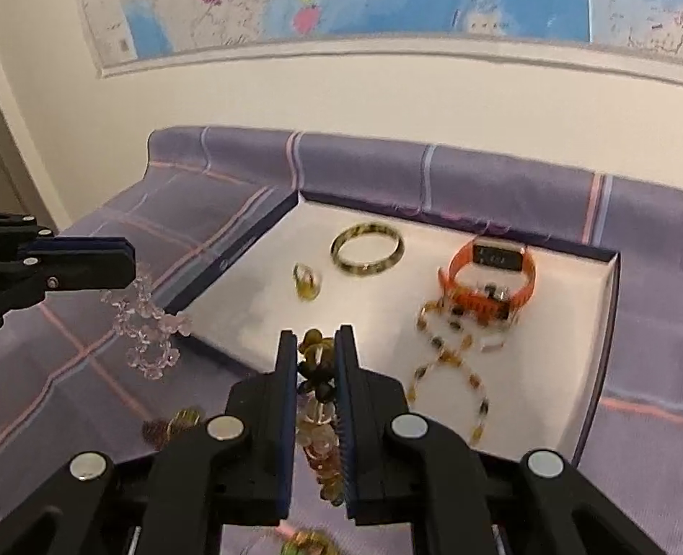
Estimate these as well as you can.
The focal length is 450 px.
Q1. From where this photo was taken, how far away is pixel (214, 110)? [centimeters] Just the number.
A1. 56.6

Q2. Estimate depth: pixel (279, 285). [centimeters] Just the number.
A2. 36.7

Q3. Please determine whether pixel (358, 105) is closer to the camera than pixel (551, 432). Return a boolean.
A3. false

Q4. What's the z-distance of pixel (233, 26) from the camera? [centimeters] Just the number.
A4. 45.0

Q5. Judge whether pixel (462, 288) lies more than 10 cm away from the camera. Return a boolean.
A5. true

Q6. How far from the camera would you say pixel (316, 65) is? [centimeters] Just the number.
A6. 43.2

